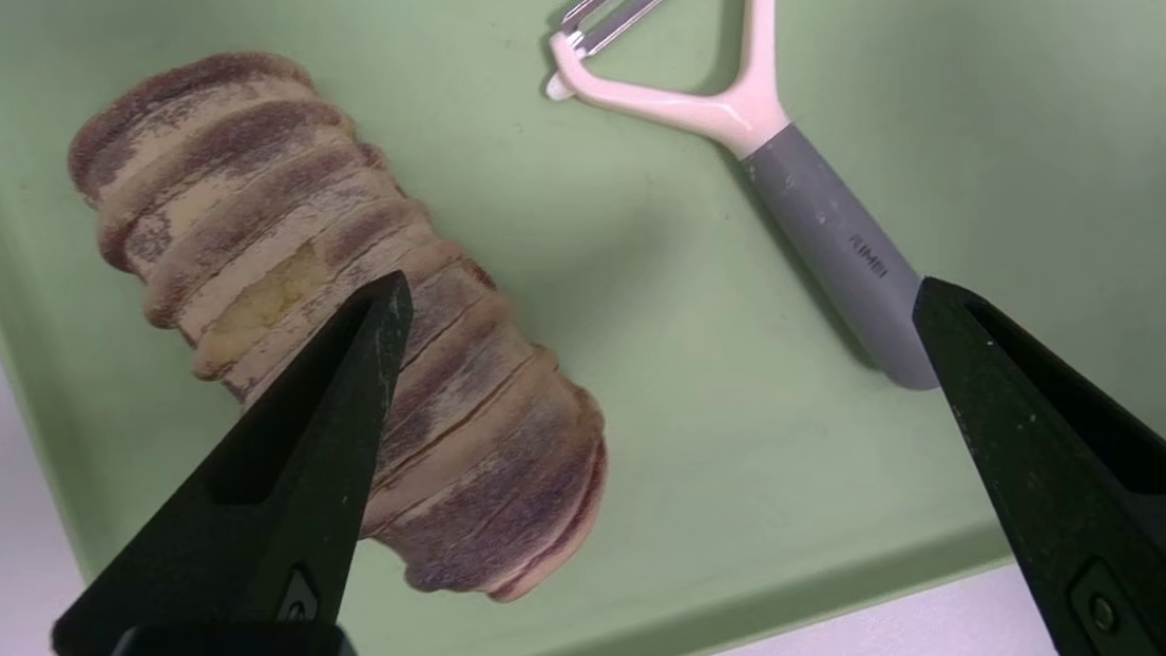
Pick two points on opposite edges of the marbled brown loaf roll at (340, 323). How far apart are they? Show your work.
True span: about 14.5 cm
Edges: (135, 88), (554, 569)
Span in the image = sqrt((554 - 135)^2 + (569 - 88)^2) = 638 px
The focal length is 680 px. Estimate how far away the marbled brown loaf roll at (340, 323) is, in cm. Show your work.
Distance = focal length * true span / span in the image = 680 * 14.5 / 638 = 15.5 cm
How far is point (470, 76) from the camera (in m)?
0.187
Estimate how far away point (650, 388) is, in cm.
20.1
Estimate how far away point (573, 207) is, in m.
0.193
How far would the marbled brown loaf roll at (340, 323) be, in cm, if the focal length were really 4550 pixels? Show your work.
Distance = focal length * true span / span in the image = 4550 * 14.5 / 638 = 103.4 cm
